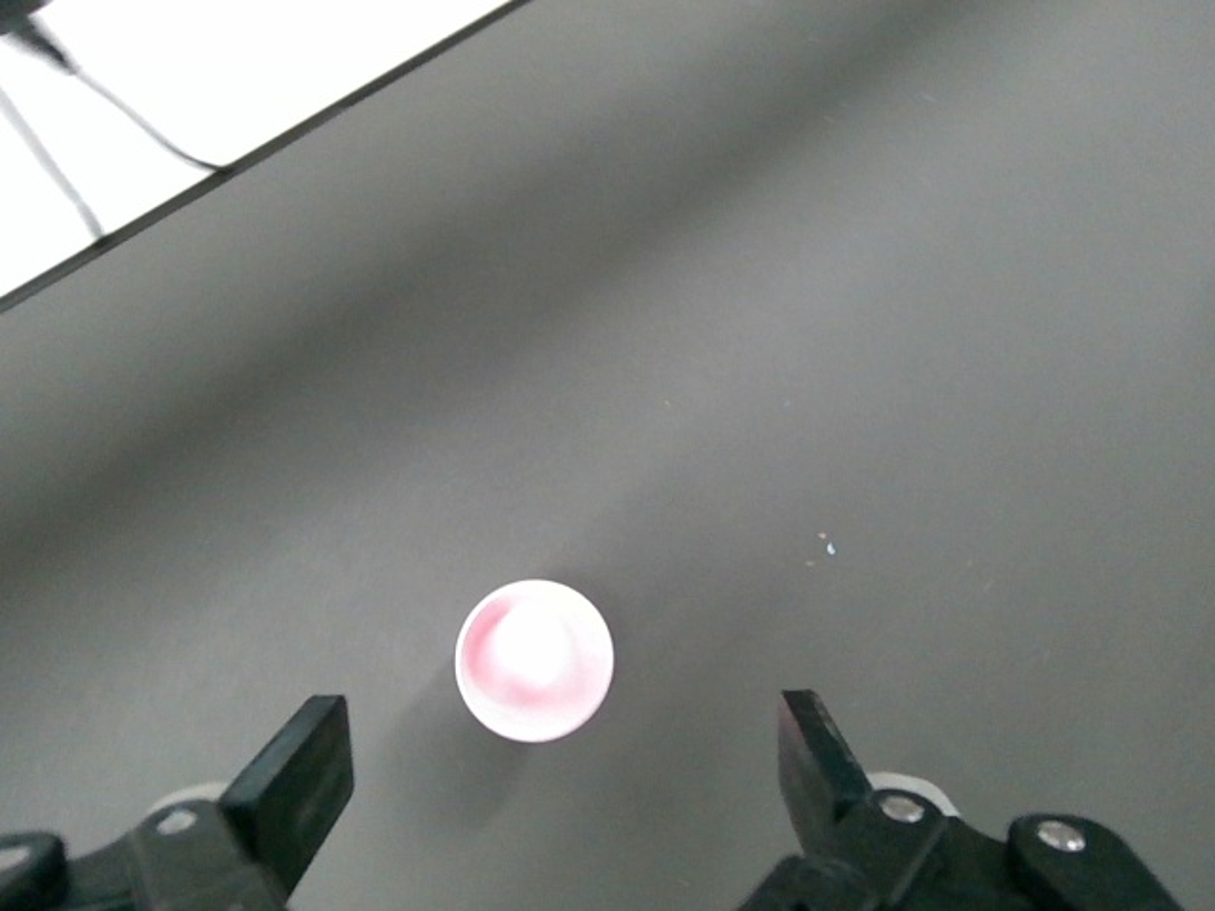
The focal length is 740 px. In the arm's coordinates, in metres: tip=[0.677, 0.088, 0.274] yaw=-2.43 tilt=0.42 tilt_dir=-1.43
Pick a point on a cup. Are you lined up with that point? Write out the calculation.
Cup: pixel (536, 661)
Going straight down, the gripper lands at: (497, 701)
Gap right in the picture ≈ 0.018 m
Gap up in the picture ≈ 0.018 m
Picture right, in the arm's axes = (cos(yaw), sin(yaw)) = (cos(-2.43), sin(-2.43)) = (-0.757, -0.653)
Picture up, in the arm's axes = (-sin(yaw), cos(yaw)) = (0.653, -0.757)
Move = gap right × picture right + gap up × picture up = 0.018 × (-0.757, -0.653) + 0.018 × (0.653, -0.757) = (-0.002, -0.025) m
Target = tip + move = (0.677, 0.088) + (-0.002, -0.025) = (0.675, 0.063) m
Length of the move = √((-0.002)² + (-0.025)²) = 0.025 m
Lined up (within 0.02 m)? 0.025 ≥ 0.02, so no
